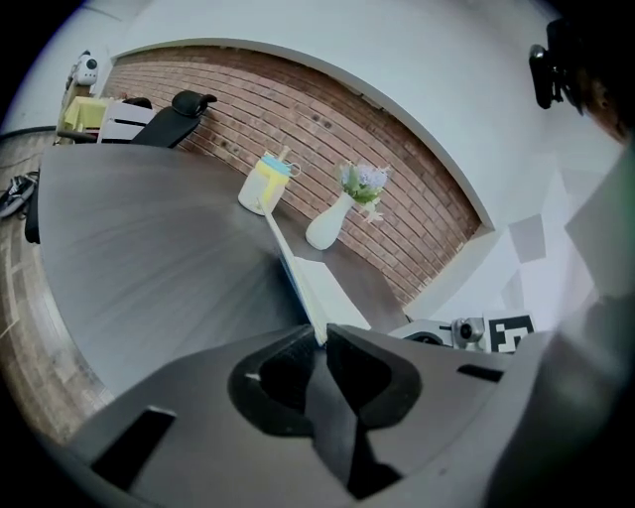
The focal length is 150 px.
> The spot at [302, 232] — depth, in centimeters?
Close to 54.9 cm.
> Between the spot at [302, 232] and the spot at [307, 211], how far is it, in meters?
Looks like 0.259 m.
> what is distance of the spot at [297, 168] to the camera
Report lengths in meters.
I'd estimate 0.690 m.
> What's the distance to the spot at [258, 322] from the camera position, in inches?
Approximately 6.9 in.
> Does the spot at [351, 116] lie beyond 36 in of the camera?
Nope.
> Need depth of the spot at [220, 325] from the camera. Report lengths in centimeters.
I'd say 14.1 cm.
